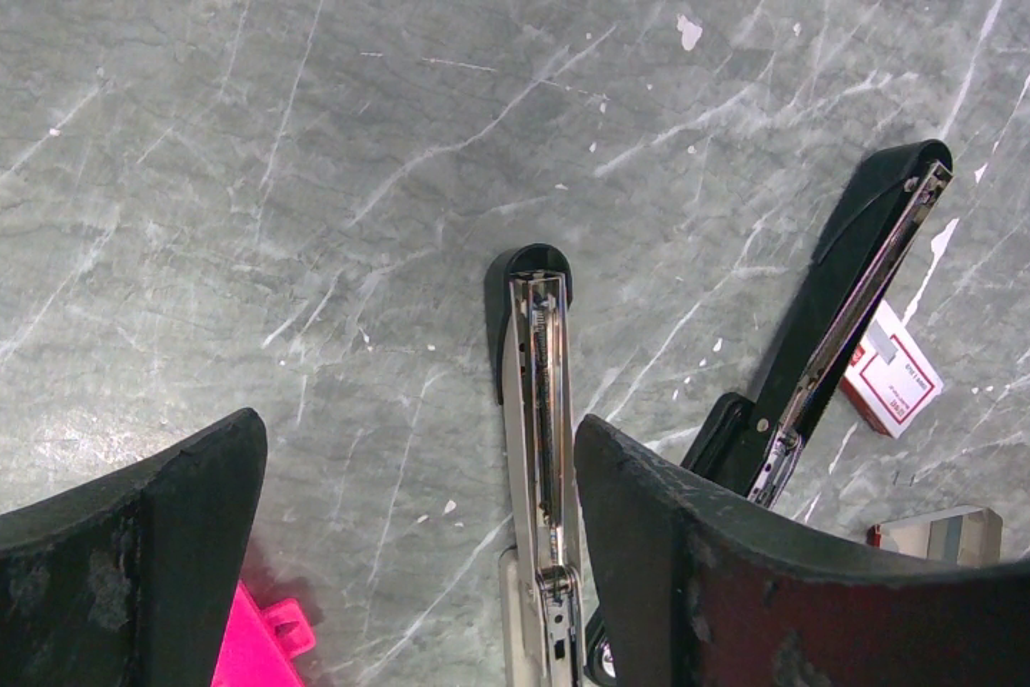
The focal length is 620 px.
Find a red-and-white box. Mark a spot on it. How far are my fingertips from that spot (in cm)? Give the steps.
Where the fingertips would meet: at (417, 420), depth ≈ 14.9 cm
Red-and-white box: at (889, 382), depth ≈ 30.4 cm
Ahead = object depth - fingertip depth = 30.4 - 14.9 = 15.5 cm
Right of the fingertips ≈ 22.8 cm
Down from the fingertips ≈ 0.0 cm
Straight-line distance = sqrt(ahead^2 + right^2 + down^2) = sqrt(15.5^2 + 22.8^2 + 0.0^2) = 27.6 cm
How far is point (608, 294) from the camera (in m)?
0.267
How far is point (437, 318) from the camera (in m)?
0.250
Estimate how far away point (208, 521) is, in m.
0.113
